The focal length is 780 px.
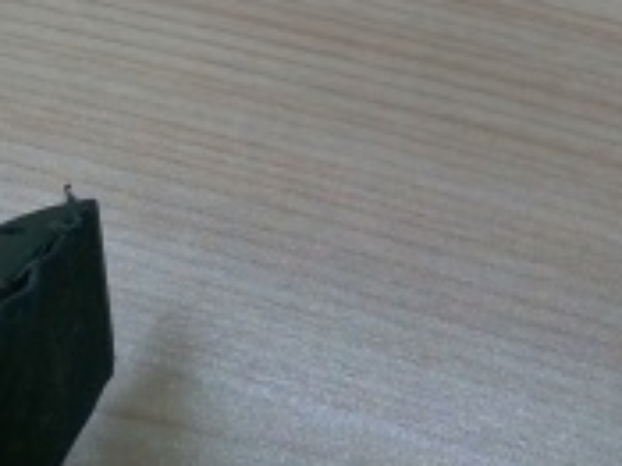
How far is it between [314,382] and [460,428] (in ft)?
0.066

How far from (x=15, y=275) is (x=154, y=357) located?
39 millimetres

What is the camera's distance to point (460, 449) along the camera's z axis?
10.1 cm

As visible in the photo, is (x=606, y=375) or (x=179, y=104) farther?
(x=179, y=104)

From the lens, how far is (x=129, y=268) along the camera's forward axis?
4.52 inches

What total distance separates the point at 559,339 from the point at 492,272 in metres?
0.013

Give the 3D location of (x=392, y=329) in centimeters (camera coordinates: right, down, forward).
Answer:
(1.2, 1.3, 10.8)

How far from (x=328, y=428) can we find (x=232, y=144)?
0.046 m

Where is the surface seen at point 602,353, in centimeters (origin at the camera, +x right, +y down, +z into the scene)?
(4.0, 1.7, 10.4)

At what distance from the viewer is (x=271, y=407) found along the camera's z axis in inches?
4.14

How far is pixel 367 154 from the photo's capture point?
11.9cm

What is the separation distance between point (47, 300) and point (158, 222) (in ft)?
0.136

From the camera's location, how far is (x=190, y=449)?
104 millimetres

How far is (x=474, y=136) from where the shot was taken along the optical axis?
0.388ft

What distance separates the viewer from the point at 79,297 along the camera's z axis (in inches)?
3.29

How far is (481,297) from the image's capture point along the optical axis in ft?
0.356

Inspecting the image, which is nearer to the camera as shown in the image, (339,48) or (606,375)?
(606,375)

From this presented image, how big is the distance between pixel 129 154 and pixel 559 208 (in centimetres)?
6.6

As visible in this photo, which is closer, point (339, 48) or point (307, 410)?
point (307, 410)

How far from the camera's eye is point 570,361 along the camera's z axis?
104 mm

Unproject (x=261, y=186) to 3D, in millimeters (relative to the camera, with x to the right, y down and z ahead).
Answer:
(-7, -7, 118)
